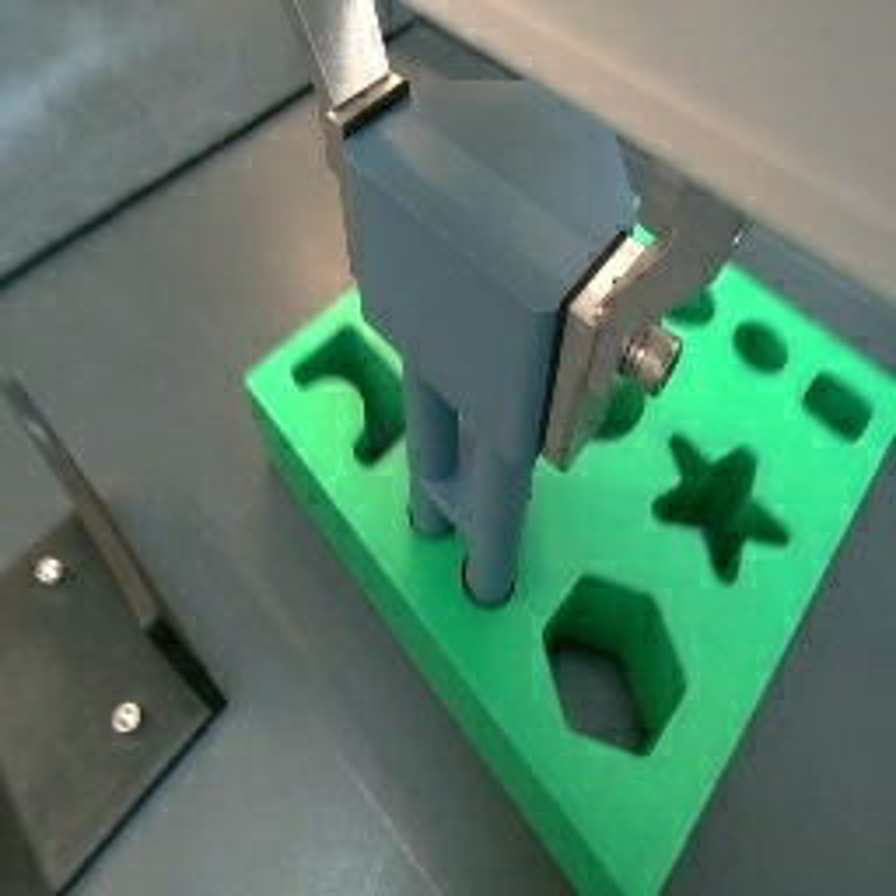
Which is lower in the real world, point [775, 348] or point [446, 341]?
Point [775, 348].
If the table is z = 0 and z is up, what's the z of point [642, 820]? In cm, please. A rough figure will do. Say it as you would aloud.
Five centimetres.
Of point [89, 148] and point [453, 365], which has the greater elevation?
Point [453, 365].
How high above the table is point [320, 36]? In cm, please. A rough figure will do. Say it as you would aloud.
Nineteen centimetres.
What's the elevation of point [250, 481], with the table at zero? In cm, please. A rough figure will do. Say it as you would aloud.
Zero centimetres.
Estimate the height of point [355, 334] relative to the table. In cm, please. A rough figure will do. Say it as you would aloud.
Five centimetres.
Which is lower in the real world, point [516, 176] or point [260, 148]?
Point [260, 148].
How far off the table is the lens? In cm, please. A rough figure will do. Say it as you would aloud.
Twenty-five centimetres.
